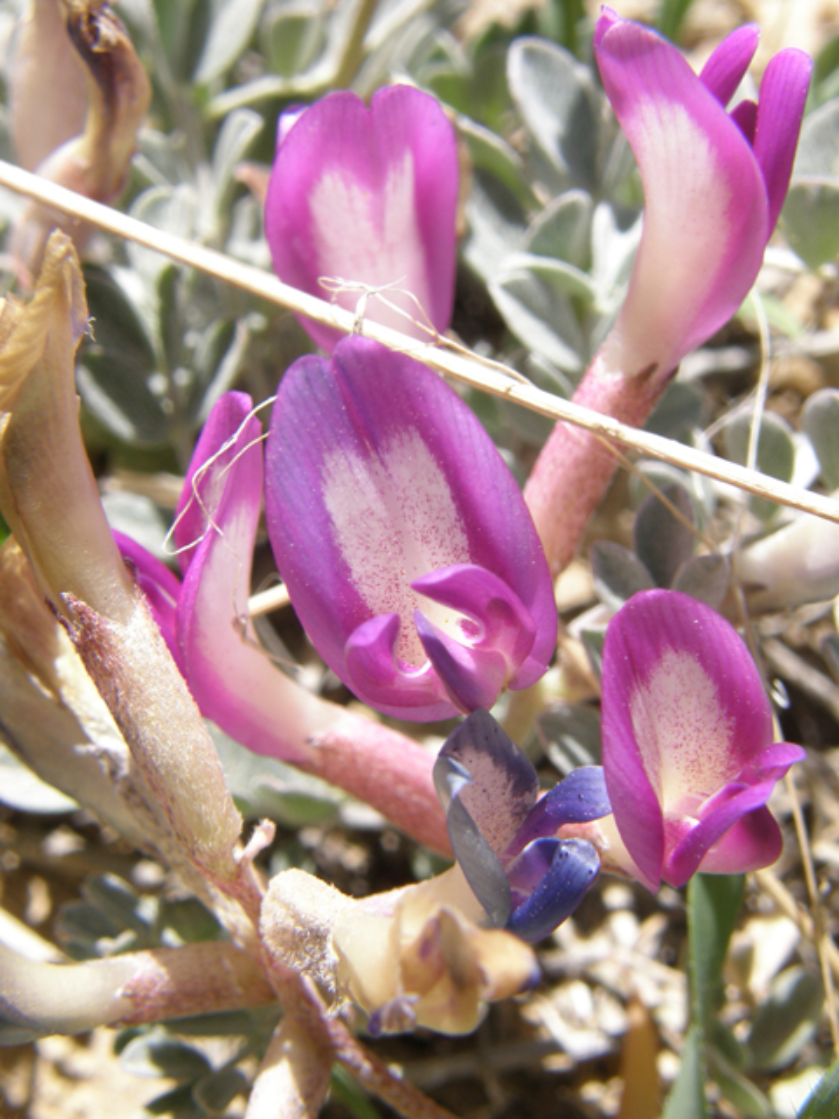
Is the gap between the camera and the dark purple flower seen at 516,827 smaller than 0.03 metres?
No.
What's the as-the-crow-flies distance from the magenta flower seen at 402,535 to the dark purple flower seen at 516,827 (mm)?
13 millimetres.
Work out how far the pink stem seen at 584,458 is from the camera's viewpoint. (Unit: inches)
3 inches.
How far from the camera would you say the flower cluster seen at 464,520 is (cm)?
6 centimetres.
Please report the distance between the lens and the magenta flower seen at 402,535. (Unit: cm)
6 centimetres.
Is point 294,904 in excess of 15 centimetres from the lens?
No.
